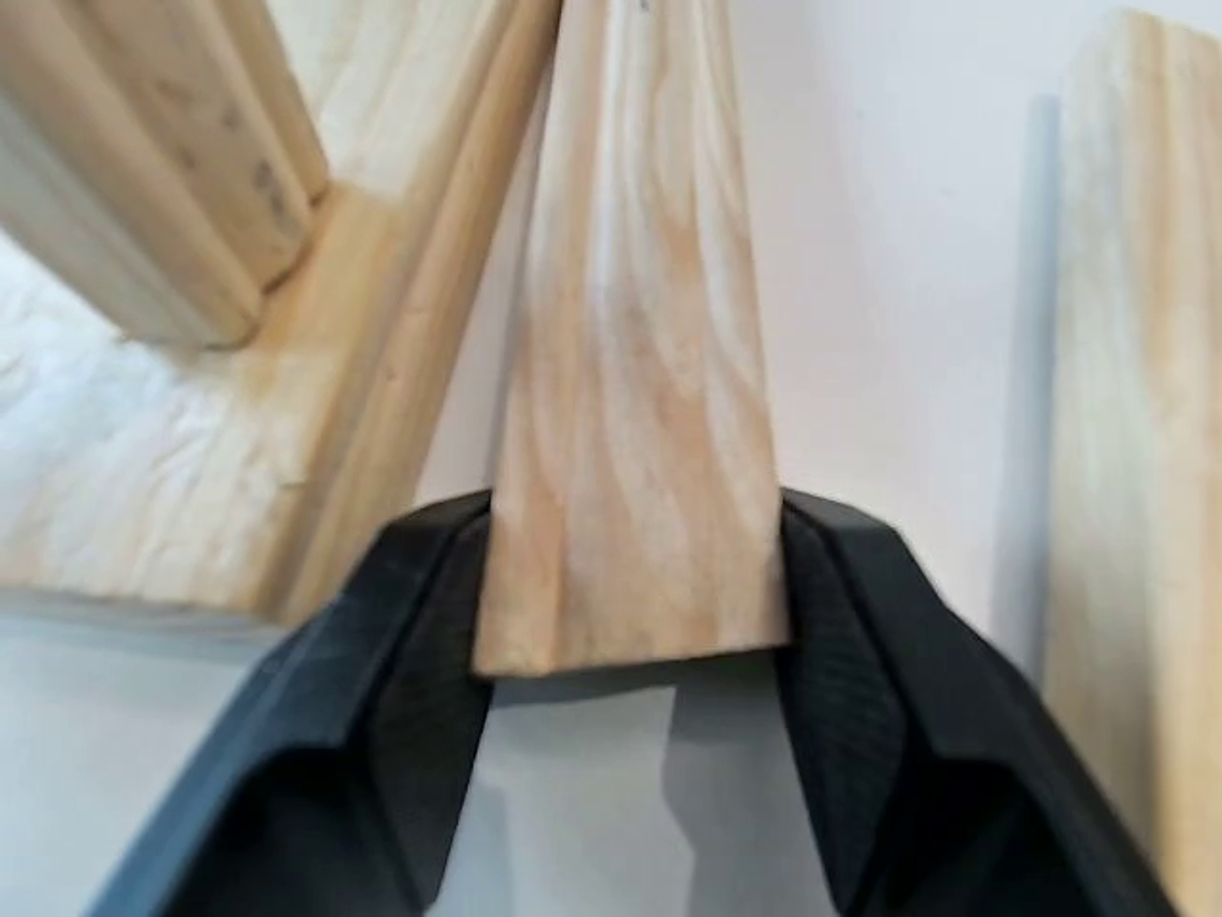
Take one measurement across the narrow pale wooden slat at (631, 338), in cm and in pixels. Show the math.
Real span ≈ 4.0 cm
Opposite edges: (514, 338), (760, 338)
Span in the image = 760 - 514 = 246 px
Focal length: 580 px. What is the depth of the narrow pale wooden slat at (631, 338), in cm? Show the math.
Distance = focal length · real span / span in the image = 580 · 4.0 / 246 = 9.4 cm
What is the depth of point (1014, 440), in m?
0.101
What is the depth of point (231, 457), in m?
0.072
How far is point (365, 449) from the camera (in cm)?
8.1
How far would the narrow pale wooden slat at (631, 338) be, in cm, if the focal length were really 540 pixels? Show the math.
Distance = focal length · real span / span in the image = 540 · 4.0 / 246 = 8.8 cm
